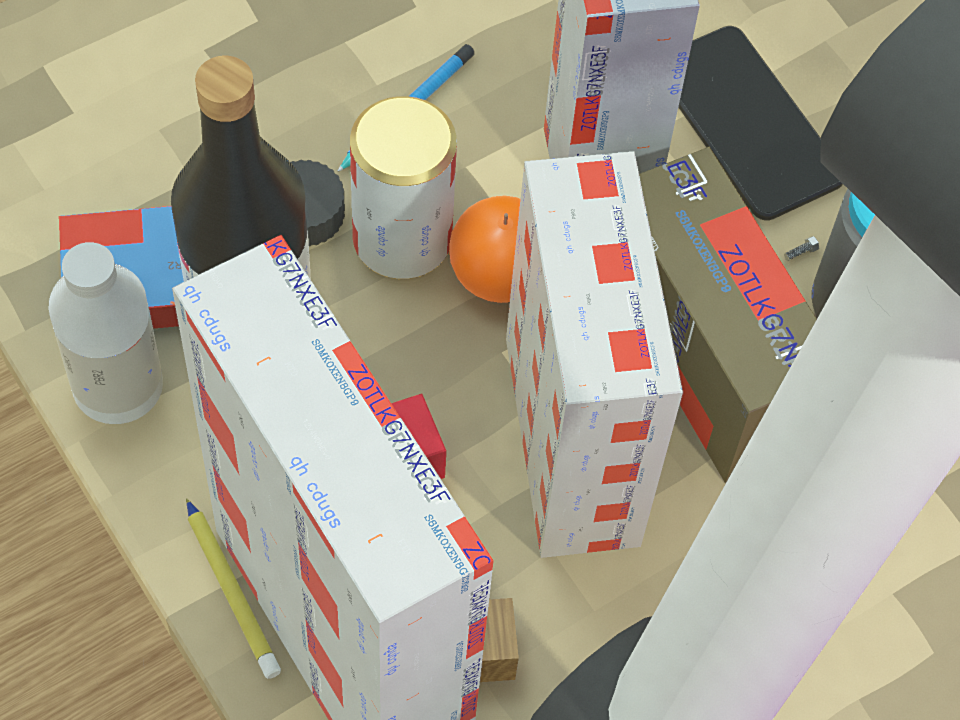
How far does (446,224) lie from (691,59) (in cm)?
24.0

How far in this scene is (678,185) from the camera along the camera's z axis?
130.8 centimetres

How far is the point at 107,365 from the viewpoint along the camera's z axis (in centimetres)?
125.8

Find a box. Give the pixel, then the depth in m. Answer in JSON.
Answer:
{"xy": [721, 302], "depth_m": 1.270}

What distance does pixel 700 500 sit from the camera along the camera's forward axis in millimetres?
1318

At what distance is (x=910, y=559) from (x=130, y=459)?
1.610 feet

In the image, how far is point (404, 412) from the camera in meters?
1.293

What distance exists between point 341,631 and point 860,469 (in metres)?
0.341

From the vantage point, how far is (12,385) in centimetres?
201.0

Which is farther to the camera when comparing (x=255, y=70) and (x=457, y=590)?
(x=255, y=70)

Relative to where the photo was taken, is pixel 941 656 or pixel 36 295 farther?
pixel 36 295

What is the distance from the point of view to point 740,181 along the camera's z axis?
1422 mm

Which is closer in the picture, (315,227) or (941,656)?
(941,656)

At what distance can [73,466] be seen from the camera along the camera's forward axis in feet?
4.313

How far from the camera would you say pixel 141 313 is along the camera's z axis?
1245mm

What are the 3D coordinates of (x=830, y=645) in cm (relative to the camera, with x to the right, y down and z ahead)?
(21.3, 17.4, 127.6)

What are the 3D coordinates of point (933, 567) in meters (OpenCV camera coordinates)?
(0.281, 0.129, 1.303)

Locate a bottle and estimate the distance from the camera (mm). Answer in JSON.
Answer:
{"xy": [105, 336], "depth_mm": 1233}

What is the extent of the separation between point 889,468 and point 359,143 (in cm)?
56.5
